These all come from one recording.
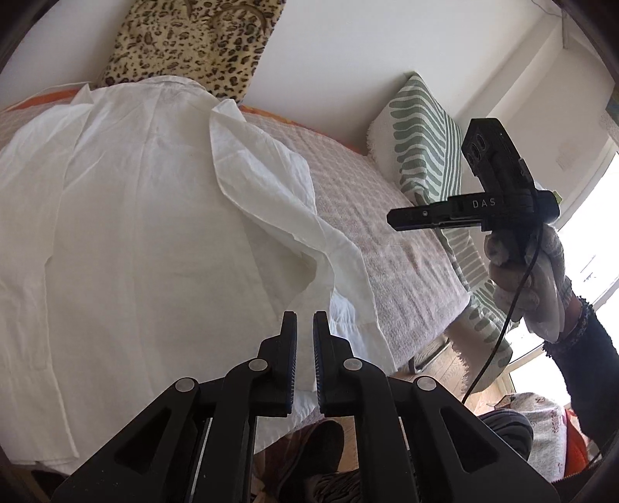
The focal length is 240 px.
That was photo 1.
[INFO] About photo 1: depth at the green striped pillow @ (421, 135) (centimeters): 69
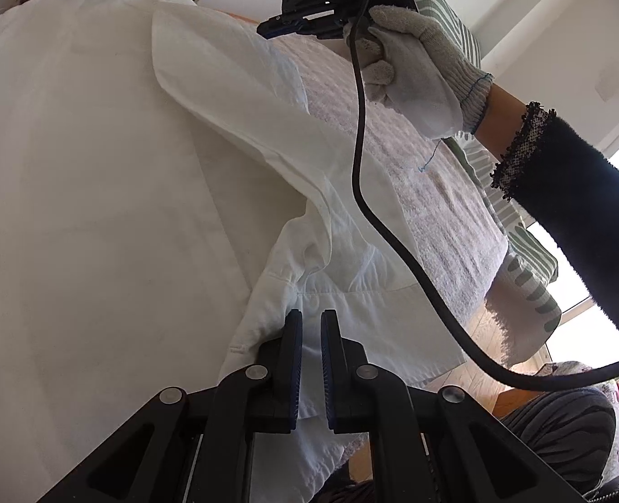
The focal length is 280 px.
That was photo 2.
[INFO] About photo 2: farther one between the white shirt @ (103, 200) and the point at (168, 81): point at (168, 81)
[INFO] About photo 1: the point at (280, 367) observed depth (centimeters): 8
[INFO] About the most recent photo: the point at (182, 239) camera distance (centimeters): 11
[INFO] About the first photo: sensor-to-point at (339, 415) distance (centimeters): 7
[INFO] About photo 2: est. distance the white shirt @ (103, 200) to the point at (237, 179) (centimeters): 8
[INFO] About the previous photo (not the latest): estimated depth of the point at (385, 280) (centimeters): 32
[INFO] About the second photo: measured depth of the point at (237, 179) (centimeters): 15
